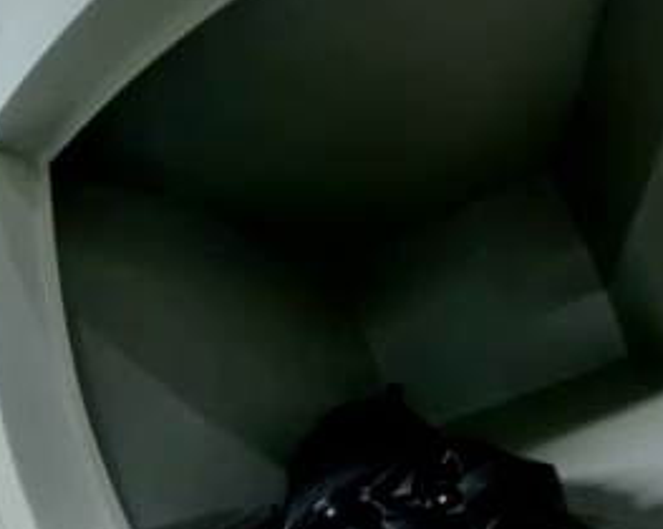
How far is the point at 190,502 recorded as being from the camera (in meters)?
0.131

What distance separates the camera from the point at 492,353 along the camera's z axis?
39.9 cm

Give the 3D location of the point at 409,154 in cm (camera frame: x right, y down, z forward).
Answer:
(5.7, -8.4, 28.5)

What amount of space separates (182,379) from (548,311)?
1.238 feet

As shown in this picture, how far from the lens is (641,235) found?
238mm

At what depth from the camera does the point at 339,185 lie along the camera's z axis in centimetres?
29.4

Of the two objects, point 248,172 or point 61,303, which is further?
point 248,172

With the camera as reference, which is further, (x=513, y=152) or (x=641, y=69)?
(x=513, y=152)

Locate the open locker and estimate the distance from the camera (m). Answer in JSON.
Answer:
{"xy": [432, 205], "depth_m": 0.398}

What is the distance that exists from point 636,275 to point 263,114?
0.316 m

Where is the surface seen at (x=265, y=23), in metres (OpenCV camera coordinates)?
(-0.026, -0.089, 0.135)

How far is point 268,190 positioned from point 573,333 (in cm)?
34.9

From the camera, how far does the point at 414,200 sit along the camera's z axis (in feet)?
1.215

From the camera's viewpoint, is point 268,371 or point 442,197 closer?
point 268,371

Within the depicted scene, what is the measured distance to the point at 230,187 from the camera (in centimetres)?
23.8

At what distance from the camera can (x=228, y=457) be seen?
0.545 ft

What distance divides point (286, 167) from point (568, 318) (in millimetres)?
338

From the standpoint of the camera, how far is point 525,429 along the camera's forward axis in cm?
25.5
